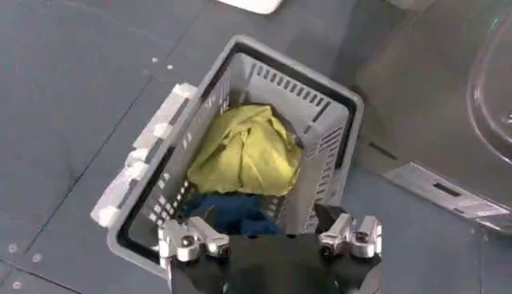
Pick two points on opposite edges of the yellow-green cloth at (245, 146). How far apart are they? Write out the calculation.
Actual span ≈ 18.1 cm
Endpoints: (243, 192), (247, 105)
Span in pixels = √((247 − 243)² + (192 − 105)²) = 87 px
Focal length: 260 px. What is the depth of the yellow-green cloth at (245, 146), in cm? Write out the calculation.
Depth = focal length × actual span / span in pixels = 260 × 18.1 / 87 = 54.1 cm
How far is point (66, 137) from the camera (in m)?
0.57
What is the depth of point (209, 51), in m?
0.72
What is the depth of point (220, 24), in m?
0.77
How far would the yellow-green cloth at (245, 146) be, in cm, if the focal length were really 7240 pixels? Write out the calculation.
Depth = focal length × actual span / span in pixels = 7240 × 18.1 / 87 = 1506.3 cm
